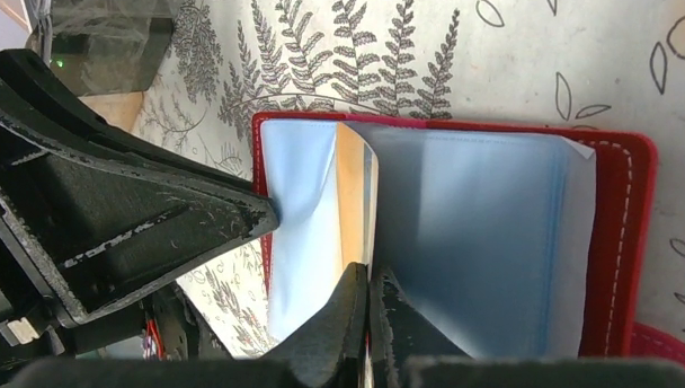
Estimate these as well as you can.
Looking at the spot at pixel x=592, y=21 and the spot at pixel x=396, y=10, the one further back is the spot at pixel x=396, y=10.
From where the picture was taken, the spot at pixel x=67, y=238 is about eighteen centimetres away.
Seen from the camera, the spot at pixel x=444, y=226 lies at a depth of thirteen centimetres.
